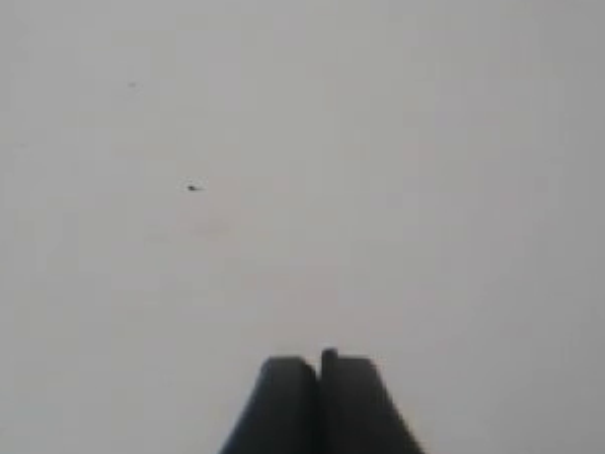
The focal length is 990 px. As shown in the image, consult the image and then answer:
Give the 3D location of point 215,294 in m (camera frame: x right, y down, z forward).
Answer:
(-0.022, 0.017, 0.258)

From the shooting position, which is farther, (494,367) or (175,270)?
(175,270)

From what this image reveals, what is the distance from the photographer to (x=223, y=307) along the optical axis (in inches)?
10.07

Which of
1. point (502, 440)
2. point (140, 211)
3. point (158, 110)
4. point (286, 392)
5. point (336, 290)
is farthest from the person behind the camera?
point (158, 110)

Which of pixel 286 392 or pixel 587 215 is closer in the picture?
pixel 286 392

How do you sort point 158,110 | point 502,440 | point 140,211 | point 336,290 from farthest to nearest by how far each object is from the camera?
point 158,110, point 140,211, point 336,290, point 502,440

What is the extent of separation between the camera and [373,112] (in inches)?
11.60

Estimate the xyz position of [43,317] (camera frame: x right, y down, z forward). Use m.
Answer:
(-0.067, 0.023, 0.259)

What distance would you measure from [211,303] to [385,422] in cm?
16.2

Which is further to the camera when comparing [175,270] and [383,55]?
[383,55]

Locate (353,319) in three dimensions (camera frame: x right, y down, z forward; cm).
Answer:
(1.3, 2.3, 25.0)

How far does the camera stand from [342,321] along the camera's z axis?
9.83 inches

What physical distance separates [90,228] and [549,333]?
126mm

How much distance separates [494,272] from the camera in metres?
0.26

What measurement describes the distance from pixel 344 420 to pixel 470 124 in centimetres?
19.9

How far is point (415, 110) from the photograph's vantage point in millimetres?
293

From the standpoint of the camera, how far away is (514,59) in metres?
0.30

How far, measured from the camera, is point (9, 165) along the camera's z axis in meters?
0.29

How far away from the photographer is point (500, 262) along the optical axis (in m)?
0.26

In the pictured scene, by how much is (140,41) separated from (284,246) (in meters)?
0.10

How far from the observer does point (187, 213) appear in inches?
10.89

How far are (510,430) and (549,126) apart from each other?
0.317ft

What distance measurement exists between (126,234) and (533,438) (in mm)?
119
